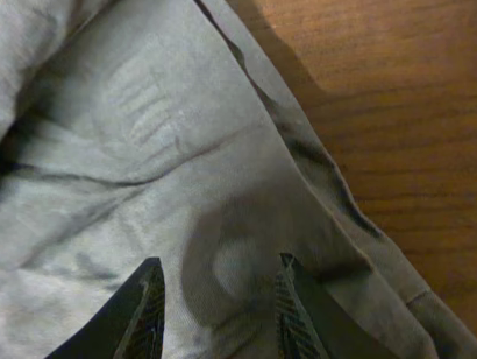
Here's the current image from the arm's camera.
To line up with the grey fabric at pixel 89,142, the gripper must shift left.
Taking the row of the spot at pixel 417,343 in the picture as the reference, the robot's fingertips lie above it.
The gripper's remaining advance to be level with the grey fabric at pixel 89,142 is 9.3 centimeters.
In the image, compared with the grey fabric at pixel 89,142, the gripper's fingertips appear lower.
